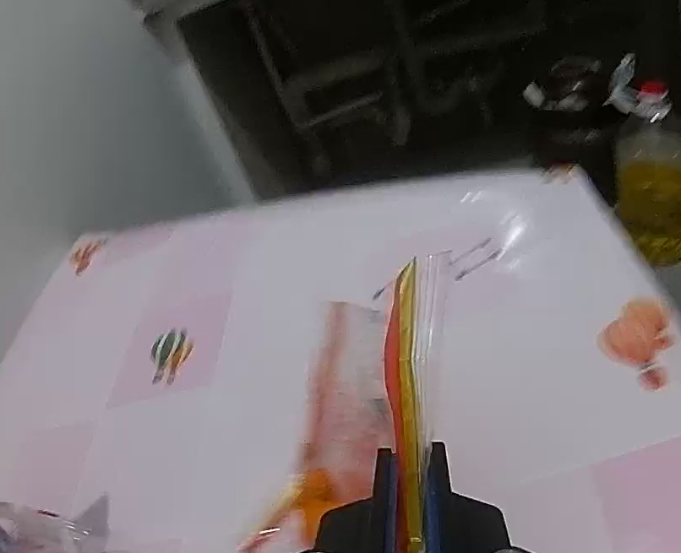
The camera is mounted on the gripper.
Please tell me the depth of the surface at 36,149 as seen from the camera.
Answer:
Roughly 620 millimeters.
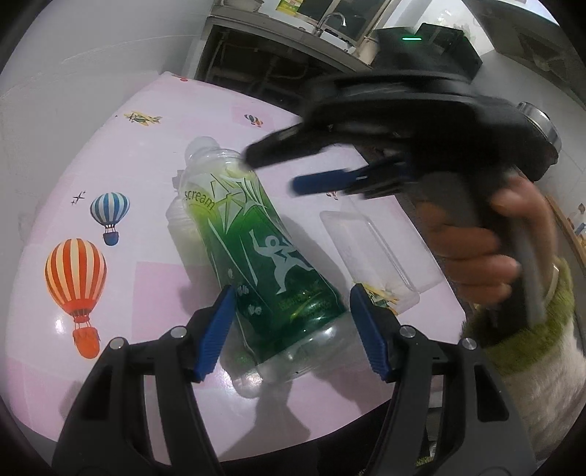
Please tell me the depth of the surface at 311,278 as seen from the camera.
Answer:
Roughly 114 millimeters.
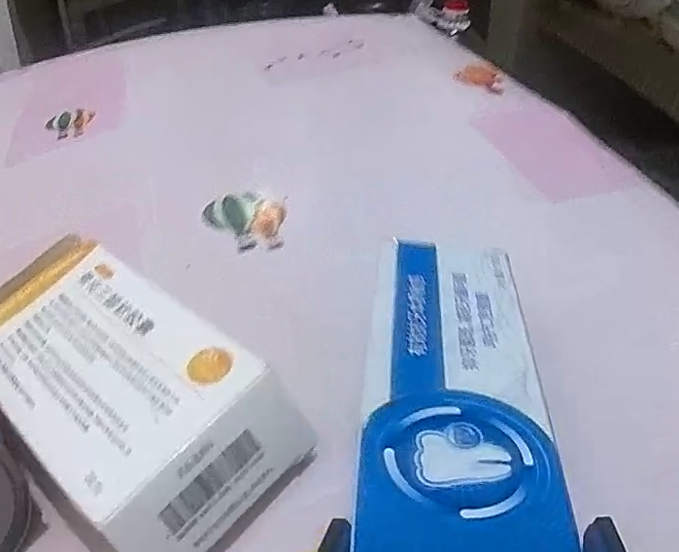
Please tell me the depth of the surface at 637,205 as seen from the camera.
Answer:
Roughly 284 millimeters.
